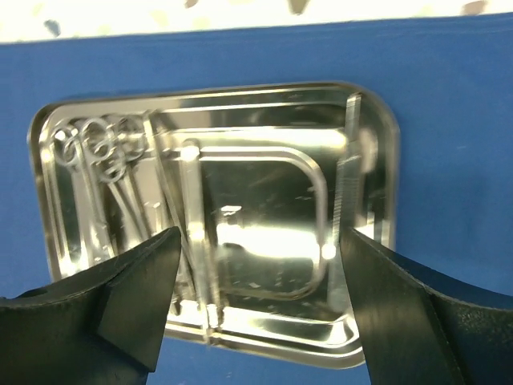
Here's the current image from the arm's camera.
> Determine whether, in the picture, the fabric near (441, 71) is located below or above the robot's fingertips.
above
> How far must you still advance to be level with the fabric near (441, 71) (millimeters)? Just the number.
61
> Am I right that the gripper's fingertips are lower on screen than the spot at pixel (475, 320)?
nope
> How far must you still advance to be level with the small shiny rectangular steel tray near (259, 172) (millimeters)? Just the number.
49
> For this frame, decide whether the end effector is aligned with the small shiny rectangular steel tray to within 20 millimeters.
yep
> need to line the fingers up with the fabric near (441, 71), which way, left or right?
right
